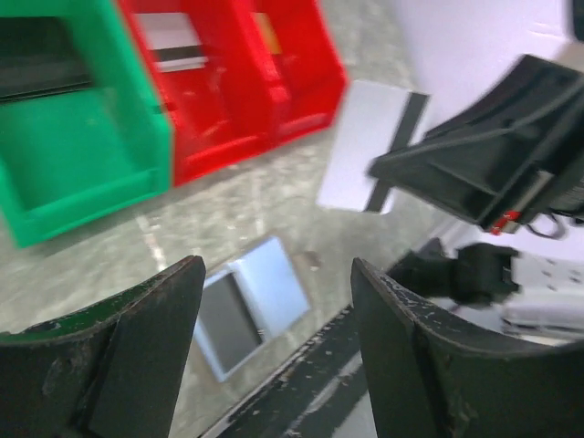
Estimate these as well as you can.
Seen from the camera, the point at (549, 91) lies at a depth of 194 millimetres.
Relative to the camera, the point at (386, 143) sits at a depth of 219 millimetres.
Relative to the camera, the point at (338, 307) sits at a depth of 470 millimetres.
As far as I can tell, the point at (379, 185) is 235 millimetres from the camera.
Along the camera's viewing axis, the point at (263, 255) is 397 millimetres out.
Between the point at (450, 392) and the point at (213, 156), the one closer to the camera is the point at (450, 392).
The distance of the point at (386, 143) from the point at (450, 392) is about 173 millimetres.
Measured in 3D, the distance from the point at (213, 156) to the point at (549, 91) is 255 millimetres.
